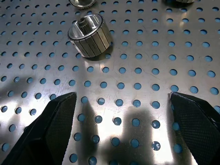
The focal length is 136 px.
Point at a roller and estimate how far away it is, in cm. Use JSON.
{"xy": [90, 34], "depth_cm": 11.4}
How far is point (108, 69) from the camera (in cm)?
12.9
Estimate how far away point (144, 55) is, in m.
0.128
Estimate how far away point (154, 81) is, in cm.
11.5
